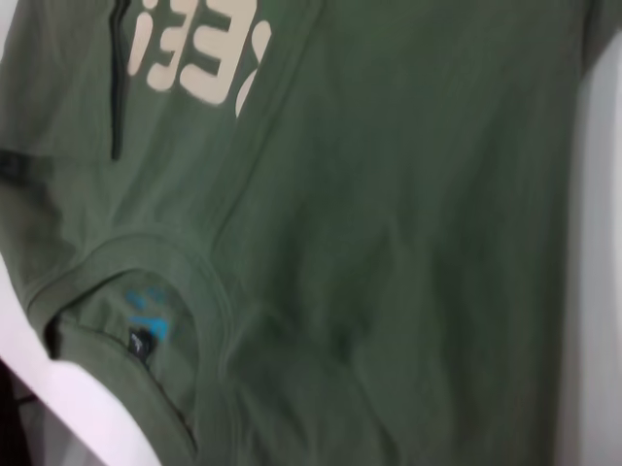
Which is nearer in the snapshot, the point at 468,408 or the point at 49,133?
the point at 468,408

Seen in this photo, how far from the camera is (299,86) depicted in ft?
0.855

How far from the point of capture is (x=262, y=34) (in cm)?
28.0

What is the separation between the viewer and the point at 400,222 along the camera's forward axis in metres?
0.219

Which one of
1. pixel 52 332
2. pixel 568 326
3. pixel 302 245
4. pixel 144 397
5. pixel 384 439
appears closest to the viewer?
pixel 568 326

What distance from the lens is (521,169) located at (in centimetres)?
19.4

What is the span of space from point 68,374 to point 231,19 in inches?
9.06

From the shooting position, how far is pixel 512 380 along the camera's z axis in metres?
0.192

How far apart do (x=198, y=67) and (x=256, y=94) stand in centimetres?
4.8

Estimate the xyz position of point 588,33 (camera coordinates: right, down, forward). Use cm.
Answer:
(8.5, -6.4, 18.7)

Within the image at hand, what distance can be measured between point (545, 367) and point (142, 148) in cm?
23.9

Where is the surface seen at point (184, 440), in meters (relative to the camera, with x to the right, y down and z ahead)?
(-0.064, 0.099, 0.286)

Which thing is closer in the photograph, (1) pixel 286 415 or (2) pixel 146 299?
(1) pixel 286 415

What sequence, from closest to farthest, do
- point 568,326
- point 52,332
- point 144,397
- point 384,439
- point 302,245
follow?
point 568,326
point 384,439
point 302,245
point 144,397
point 52,332

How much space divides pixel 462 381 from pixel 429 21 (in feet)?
0.429

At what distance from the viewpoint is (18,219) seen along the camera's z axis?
16.11 inches

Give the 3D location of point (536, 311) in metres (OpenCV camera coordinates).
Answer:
(0.071, 0.024, 0.190)

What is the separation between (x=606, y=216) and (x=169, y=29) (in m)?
0.246

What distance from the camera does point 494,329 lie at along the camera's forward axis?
0.196 metres

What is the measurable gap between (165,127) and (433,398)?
0.203 m

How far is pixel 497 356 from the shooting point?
0.195 metres

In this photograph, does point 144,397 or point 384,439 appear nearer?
point 384,439

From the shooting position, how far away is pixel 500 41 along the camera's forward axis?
0.202m
